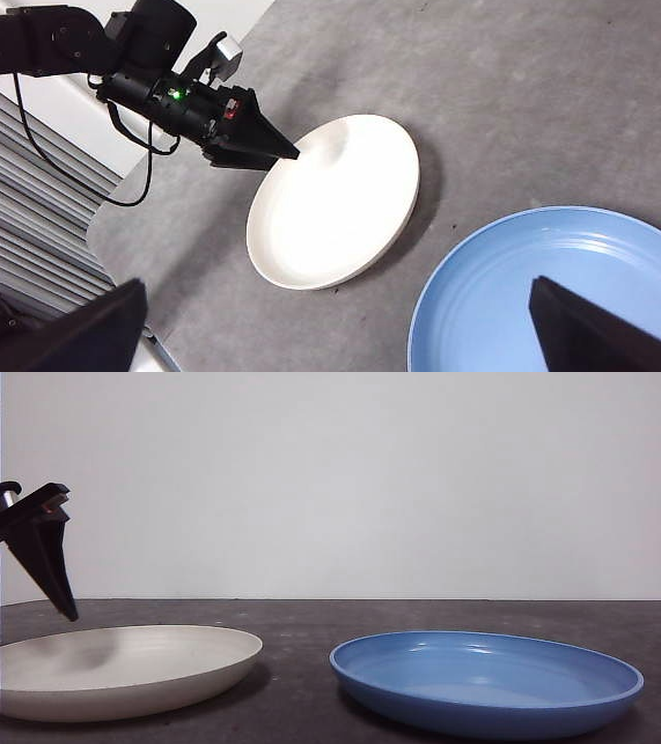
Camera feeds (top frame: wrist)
the blue plate @ column 515, row 333 side relative to gripper (left/right): Right.
sensor-to-blue plate @ column 515, row 333 distance: 36.2 cm.
